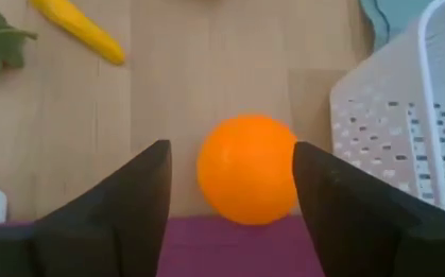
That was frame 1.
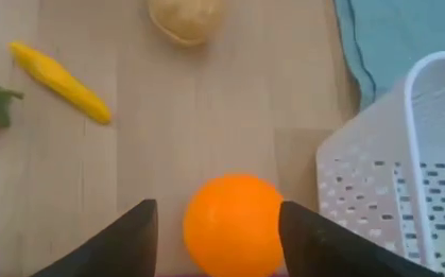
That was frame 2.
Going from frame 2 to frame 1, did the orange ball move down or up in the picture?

up

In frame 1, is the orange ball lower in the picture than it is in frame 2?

no

